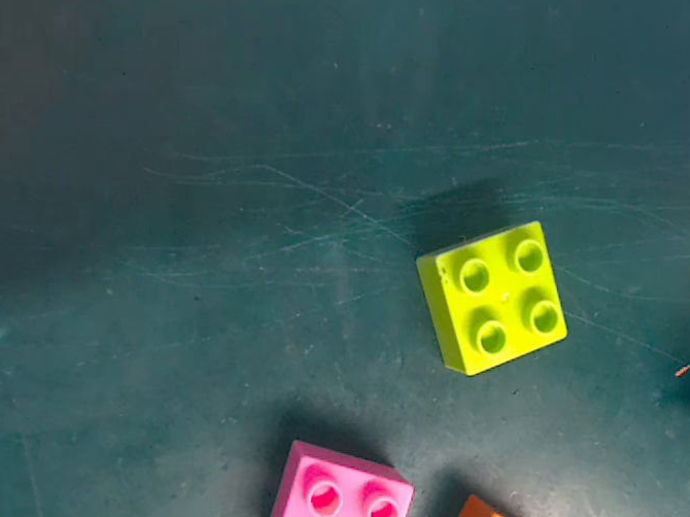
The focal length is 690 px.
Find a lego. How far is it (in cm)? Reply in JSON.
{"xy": [341, 501], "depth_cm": 17.8}
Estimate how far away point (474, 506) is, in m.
0.201
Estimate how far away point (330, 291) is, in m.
0.189
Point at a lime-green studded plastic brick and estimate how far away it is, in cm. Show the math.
Position in the image: (485, 281)
Opposite edges: (433, 319), (553, 283)
Size in the image = sqrt((553 - 433)^2 + (319 - 283)^2) = 125 px
Actual size ≈ 3.4 cm
Distance from the camera = focal length * actual size / size in the image = 690 * 3.4 / 125 = 18.8 cm
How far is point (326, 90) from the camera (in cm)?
18.4
